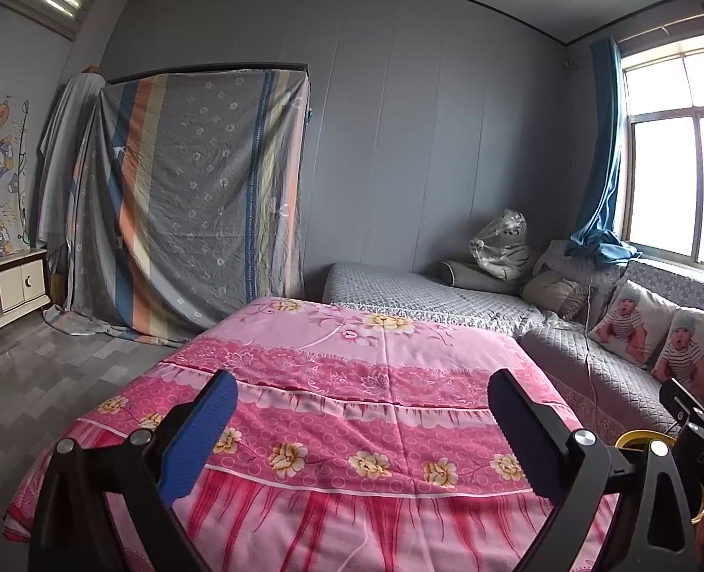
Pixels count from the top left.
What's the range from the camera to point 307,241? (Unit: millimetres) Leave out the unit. 2168
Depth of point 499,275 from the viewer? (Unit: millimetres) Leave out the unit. 2032
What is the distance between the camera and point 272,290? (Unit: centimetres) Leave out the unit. 169
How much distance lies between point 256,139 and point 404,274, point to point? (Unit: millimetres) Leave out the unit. 1323
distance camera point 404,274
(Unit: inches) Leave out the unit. 85
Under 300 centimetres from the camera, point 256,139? Yes.
